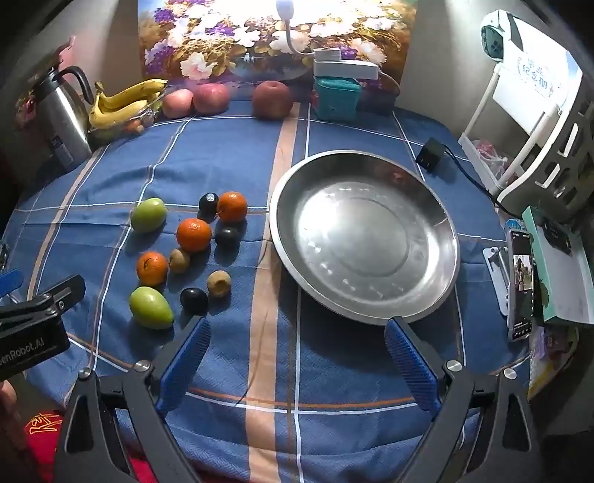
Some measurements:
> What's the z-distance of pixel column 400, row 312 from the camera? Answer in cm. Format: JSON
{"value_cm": 20.7}
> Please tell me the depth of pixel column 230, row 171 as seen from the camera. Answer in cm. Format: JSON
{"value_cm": 29.5}
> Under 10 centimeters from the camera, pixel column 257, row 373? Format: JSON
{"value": false}
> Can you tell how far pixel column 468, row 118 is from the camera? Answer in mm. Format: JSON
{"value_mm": 425}
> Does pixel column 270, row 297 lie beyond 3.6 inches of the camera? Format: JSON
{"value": true}
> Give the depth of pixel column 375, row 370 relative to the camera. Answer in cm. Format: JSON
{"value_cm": 19.3}
